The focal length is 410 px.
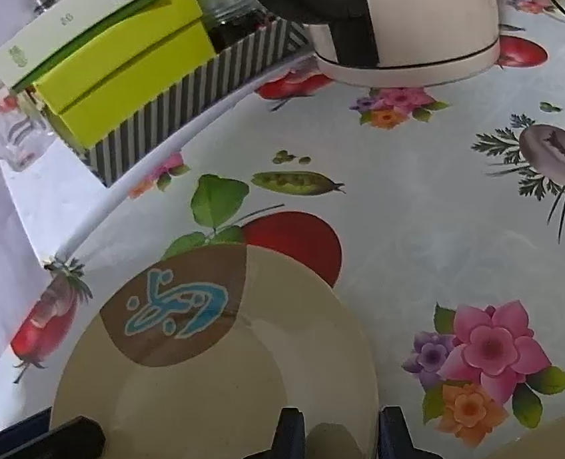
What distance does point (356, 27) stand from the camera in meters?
0.237

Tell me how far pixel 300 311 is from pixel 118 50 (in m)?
0.276

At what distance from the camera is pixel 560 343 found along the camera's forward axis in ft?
0.392

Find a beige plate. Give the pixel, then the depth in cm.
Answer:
[204,380], 15.0 cm

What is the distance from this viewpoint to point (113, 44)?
0.292m

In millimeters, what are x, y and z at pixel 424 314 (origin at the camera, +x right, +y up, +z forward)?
(54, -32, 147)

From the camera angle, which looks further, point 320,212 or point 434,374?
point 320,212

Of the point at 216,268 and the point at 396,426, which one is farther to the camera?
the point at 216,268

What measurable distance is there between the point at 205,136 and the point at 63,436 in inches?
8.62

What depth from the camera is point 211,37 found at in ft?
1.142

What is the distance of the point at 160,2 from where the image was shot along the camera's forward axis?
0.294 meters

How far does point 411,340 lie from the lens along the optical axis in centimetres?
14.2

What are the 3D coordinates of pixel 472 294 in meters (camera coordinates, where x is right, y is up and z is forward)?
(0.073, -0.024, 0.146)

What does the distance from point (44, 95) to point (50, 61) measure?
0.030 meters

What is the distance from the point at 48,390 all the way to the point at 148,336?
9.2 centimetres

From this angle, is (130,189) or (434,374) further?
(130,189)

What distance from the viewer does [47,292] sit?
0.807 feet

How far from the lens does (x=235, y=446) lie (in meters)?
0.129
